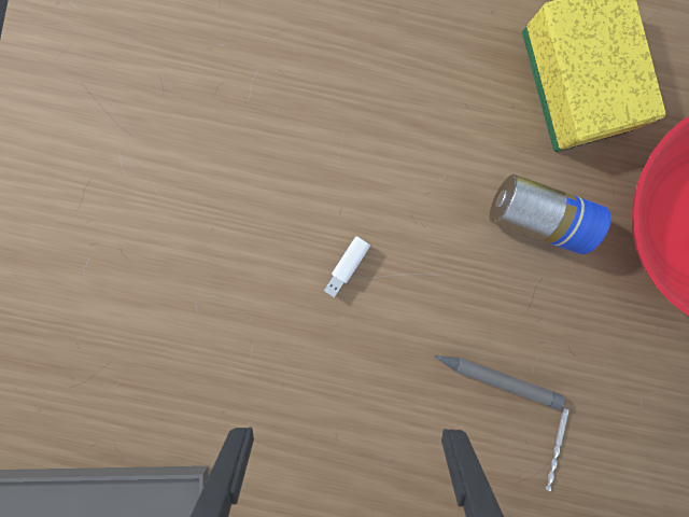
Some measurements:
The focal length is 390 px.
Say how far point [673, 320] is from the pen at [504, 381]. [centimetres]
I get 12.8 centimetres.

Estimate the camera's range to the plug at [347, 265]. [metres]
Estimated at 0.250 metres.

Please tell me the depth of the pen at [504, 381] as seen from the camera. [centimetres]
About 25.4 centimetres.

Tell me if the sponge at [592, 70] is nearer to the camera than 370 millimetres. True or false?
True.

